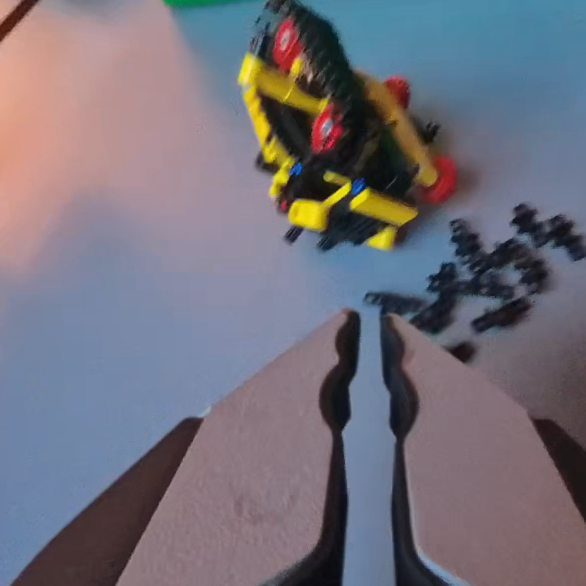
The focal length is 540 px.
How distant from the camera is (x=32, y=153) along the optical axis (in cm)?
34.7

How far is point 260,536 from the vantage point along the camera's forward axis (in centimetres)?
7.1

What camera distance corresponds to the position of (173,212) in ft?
0.91

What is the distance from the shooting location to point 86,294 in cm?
26.6

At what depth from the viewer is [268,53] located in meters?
0.20

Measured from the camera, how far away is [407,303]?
0.20 metres

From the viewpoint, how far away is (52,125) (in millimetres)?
356

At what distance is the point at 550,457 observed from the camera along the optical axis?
0.08 meters

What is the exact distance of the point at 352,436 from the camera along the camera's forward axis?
178 millimetres
